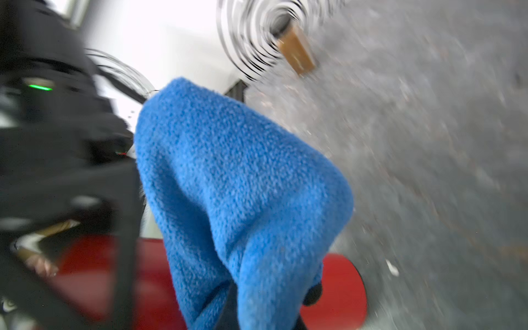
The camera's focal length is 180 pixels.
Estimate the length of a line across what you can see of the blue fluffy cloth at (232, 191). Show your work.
True size ≈ 8.4 cm
Edges: (178, 302), (268, 119)
Apparent size = √((268 − 178)² + (302 − 119)²) = 204 px
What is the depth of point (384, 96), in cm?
25.6
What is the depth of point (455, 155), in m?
0.18
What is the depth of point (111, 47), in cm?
49.8
